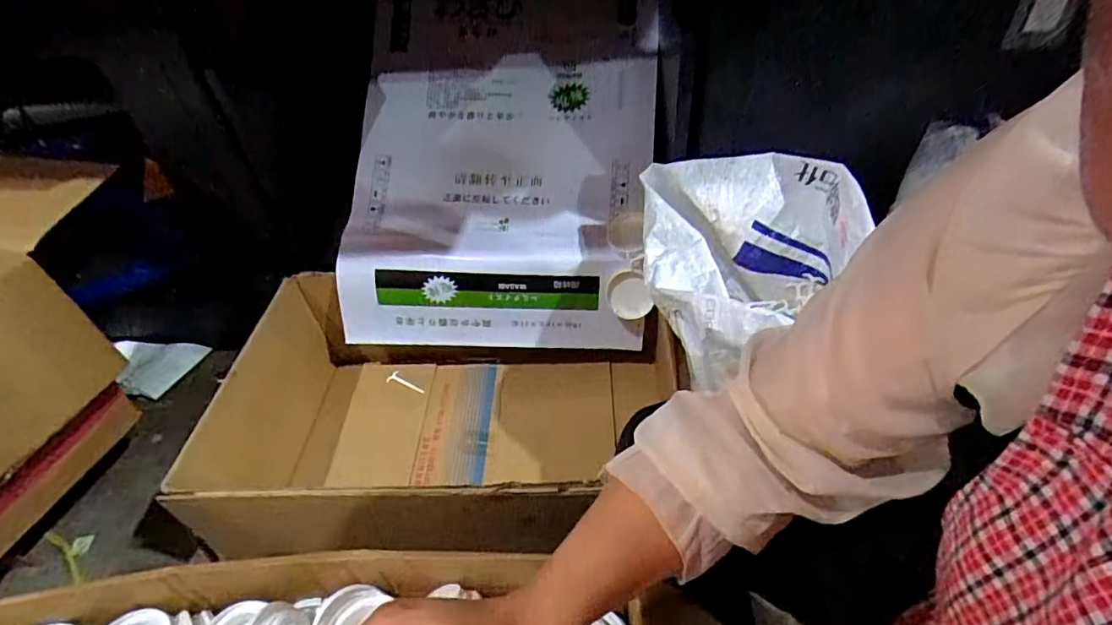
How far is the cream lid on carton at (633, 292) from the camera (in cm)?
98.5
